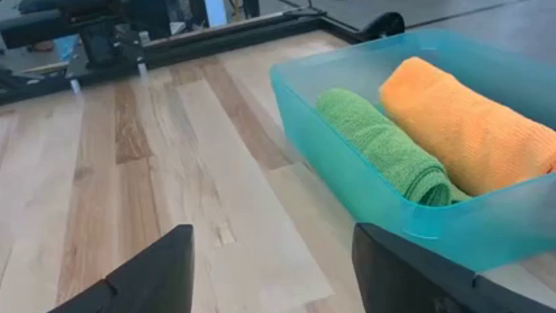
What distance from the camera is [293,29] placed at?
0.746m

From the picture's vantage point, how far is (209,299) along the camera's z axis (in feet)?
0.859

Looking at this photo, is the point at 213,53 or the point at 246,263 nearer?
the point at 246,263

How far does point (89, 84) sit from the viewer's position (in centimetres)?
64.7

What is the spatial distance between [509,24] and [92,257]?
3724 millimetres

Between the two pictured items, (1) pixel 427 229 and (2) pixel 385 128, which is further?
(2) pixel 385 128

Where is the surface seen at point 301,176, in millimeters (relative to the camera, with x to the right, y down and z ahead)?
(19, 17, 371)

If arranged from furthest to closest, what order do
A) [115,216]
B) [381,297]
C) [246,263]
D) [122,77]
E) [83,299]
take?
[122,77] > [115,216] > [246,263] > [381,297] > [83,299]

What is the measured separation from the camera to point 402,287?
0.084m

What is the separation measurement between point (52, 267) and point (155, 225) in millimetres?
82

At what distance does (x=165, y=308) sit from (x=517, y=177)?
26.4 centimetres

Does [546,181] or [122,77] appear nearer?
[546,181]

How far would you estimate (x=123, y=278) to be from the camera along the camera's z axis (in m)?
0.070

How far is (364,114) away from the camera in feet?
1.107

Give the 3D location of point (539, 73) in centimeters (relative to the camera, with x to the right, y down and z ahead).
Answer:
(21.0, -6.7, 36.8)

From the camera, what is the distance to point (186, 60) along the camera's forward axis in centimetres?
69.6

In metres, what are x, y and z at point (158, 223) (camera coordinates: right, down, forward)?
(-0.097, 0.054, 0.334)

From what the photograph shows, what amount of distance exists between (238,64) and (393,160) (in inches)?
16.08

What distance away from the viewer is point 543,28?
321.9 centimetres

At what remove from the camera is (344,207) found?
32.8cm

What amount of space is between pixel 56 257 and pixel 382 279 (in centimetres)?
29.5

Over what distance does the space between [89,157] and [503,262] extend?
0.386m

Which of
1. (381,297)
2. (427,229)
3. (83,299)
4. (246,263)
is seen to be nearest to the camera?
(83,299)
